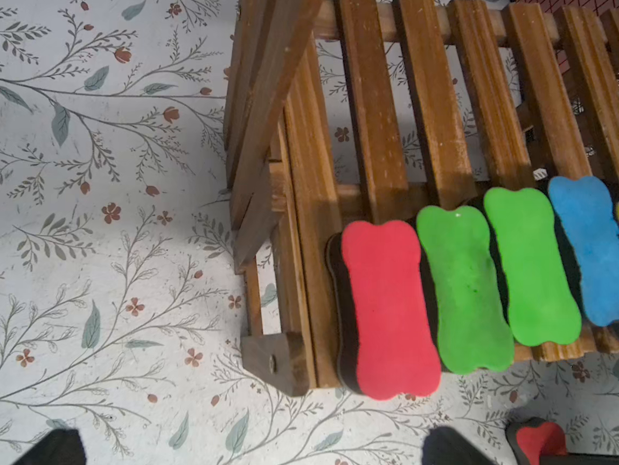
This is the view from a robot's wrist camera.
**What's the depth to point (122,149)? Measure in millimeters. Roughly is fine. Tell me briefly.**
It's roughly 306 millimeters from the lens.

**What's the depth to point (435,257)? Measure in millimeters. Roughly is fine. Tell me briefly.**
It's roughly 173 millimeters from the lens.

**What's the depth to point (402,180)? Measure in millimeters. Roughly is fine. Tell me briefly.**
It's roughly 206 millimeters from the lens.

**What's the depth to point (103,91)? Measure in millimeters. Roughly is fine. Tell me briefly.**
It's roughly 314 millimeters from the lens.

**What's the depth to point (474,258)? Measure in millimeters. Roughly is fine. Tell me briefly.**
It's roughly 179 millimeters from the lens.

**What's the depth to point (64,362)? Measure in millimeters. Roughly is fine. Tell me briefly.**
It's roughly 250 millimeters from the lens.

